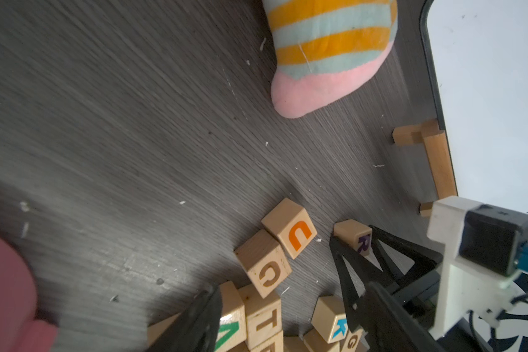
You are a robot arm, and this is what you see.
### State whether the wooden easel at column 423, row 133 appears left or right of the gripper.
Right.

### How far away is the block at column 288, row 223 from the hand's fingertips? Report lengths in millimeters. No need to be exact.
66 mm.

### How far does the TCP still need to travel forward to reach the level of the wooden easel at column 423, row 133? Report lengths in millimeters. No need to be exact.
159 mm.

### How far is the pink plush toy at column 334, row 36 from where the fingertips are? Report lengths in millimeters. No need to be exact.
120 mm.

